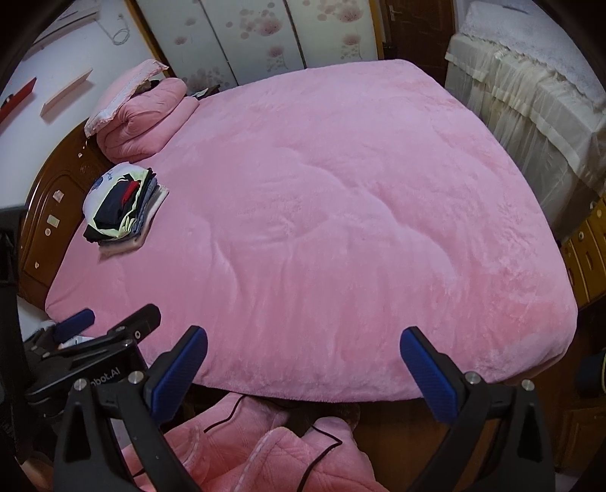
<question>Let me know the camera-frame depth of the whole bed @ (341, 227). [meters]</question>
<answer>0.483 m</answer>
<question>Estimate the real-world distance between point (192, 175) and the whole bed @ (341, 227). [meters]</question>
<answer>0.618 m</answer>
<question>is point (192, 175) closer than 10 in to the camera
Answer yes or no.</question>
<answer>No</answer>
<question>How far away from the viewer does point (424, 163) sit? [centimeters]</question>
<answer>51.6 cm</answer>
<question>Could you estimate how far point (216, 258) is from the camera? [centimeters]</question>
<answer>52.6 cm</answer>
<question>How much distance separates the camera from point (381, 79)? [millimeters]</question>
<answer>864 mm</answer>
